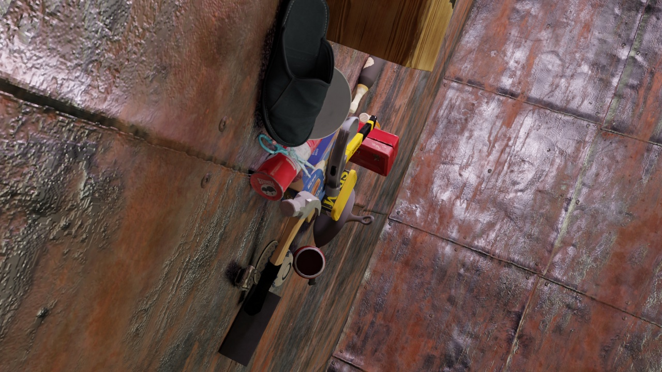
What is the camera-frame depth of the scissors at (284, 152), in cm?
91.3
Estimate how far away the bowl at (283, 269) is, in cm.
116.8
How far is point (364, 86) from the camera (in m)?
1.292
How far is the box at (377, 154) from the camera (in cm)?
144.6
